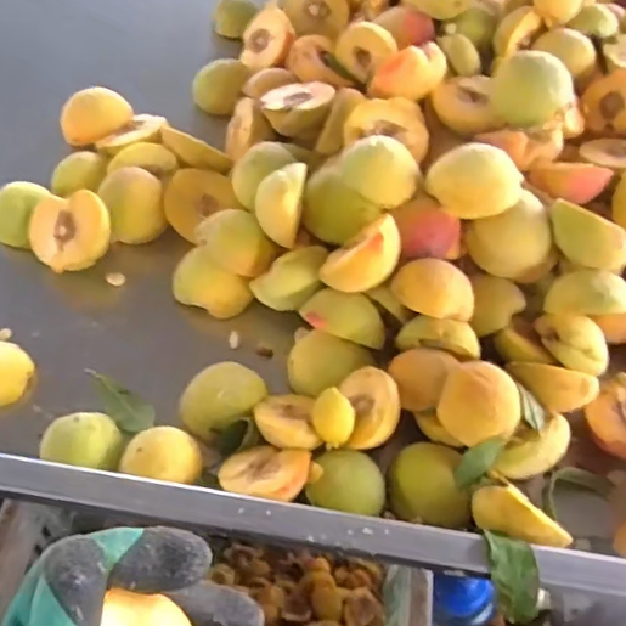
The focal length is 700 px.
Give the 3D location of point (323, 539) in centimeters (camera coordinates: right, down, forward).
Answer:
(0.6, 13.3, 40.6)

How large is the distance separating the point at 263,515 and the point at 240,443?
0.078m

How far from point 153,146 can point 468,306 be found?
12.40 inches

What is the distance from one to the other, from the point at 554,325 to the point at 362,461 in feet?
0.609

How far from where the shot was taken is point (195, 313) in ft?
1.871

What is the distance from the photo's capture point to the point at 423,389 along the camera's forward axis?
1.607 feet

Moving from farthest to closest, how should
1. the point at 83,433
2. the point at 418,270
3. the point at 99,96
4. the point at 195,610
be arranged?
the point at 99,96 → the point at 418,270 → the point at 83,433 → the point at 195,610

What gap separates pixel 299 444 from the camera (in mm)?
469

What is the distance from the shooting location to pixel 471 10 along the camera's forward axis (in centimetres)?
70.8

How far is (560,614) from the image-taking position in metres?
0.710

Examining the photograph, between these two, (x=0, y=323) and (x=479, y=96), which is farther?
(x=479, y=96)

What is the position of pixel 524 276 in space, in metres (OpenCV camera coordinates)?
(0.165, -0.028, 0.547)

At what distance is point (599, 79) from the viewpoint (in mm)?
658

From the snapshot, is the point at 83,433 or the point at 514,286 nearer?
the point at 83,433

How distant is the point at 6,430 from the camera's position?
49.8 cm

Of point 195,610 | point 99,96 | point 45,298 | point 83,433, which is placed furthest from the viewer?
point 99,96

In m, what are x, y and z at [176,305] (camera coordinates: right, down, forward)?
(-0.111, -0.006, 0.573)

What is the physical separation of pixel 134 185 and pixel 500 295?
0.312 metres

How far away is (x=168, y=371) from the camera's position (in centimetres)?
53.7

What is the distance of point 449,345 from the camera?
0.501 meters

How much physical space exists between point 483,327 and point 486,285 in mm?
36

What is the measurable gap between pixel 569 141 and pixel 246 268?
312mm
